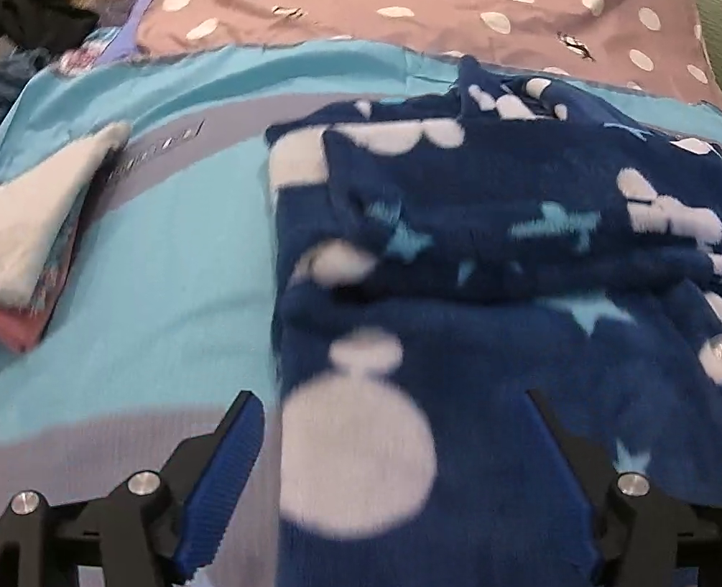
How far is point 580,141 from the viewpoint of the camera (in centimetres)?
25.4

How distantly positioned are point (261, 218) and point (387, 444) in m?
0.187

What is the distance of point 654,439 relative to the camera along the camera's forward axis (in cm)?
15.0

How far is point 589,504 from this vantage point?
0.068 meters

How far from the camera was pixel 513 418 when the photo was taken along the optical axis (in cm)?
15.7

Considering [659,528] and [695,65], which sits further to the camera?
[695,65]

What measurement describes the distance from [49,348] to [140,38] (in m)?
0.786

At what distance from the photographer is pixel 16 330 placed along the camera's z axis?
282 millimetres

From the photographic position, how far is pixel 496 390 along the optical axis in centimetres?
16.5

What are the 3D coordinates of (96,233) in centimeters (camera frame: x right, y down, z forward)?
(-25.4, -5.5, 36.8)

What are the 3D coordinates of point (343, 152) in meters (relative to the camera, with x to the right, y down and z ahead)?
(-0.010, -0.075, 0.229)

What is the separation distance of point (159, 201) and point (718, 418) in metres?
0.410

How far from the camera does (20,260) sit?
0.922 feet

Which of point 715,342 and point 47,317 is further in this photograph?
point 47,317

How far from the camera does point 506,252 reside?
196mm

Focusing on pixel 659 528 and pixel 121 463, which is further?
pixel 121 463

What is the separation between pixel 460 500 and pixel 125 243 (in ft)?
1.019
